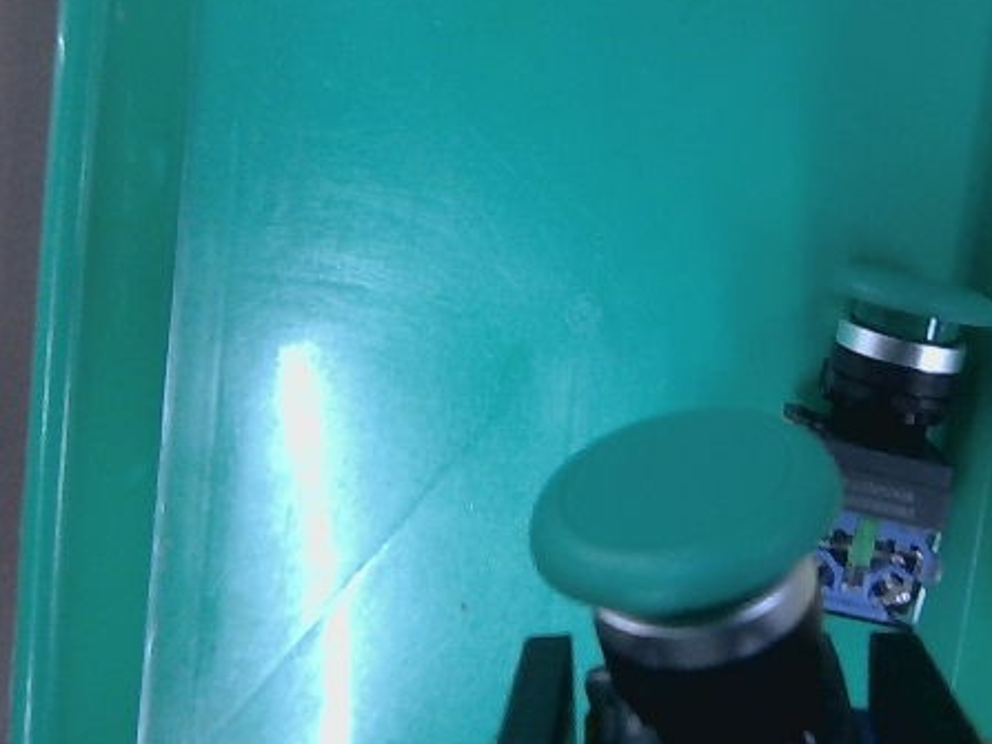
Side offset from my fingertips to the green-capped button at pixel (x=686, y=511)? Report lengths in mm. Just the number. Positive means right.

-7

